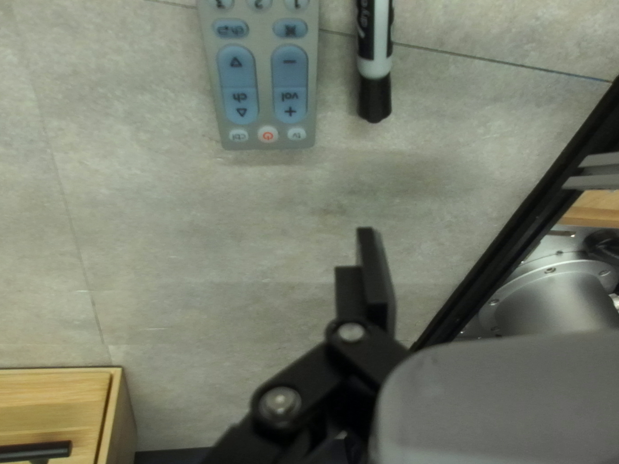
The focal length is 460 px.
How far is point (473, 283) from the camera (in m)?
0.388
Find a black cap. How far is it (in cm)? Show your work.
Pixel: (375, 87)
Opposite edges: (373, 79), (374, 122)
Size in pixels = √((374 - 373)² + (122 - 79)²) = 43 px
Real size ≈ 2.2 cm
Depth = focal length · real size / size in pixels = 460 · 2.2 / 43 = 23.5 cm
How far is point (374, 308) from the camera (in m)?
0.110
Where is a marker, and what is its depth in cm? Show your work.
Pixel: (377, 47)
Opposite edges: (356, 61), (391, 61)
Size in pixels = 391 - 356 = 35 px
Real size ≈ 1.6 cm
Depth = focal length · real size / size in pixels = 460 · 1.6 / 35 = 21.0 cm
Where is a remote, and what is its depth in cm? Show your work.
Pixel: (260, 32)
Opposite edges: (209, 74), (316, 74)
Size in pixels = 316 - 209 = 107 px
Real size ≈ 4.6 cm
Depth = focal length · real size / size in pixels = 460 · 4.6 / 107 = 19.8 cm
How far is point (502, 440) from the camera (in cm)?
6.6
